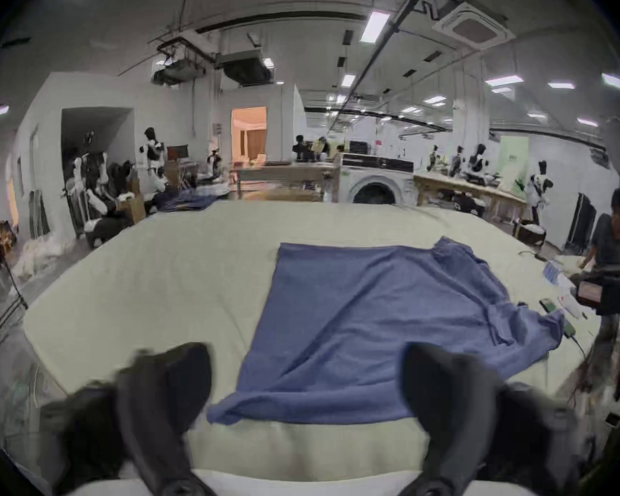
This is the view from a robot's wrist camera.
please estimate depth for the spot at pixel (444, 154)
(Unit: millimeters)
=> 5165 millimeters
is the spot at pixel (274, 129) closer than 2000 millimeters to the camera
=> no
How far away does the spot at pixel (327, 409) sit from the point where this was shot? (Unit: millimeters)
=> 184 millimeters
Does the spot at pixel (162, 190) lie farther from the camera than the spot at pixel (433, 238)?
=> yes
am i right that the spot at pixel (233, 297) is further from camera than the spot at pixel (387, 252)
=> no
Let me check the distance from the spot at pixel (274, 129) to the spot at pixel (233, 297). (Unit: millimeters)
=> 6344 millimeters
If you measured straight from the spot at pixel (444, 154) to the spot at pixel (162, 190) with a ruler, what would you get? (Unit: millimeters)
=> 7554 millimeters
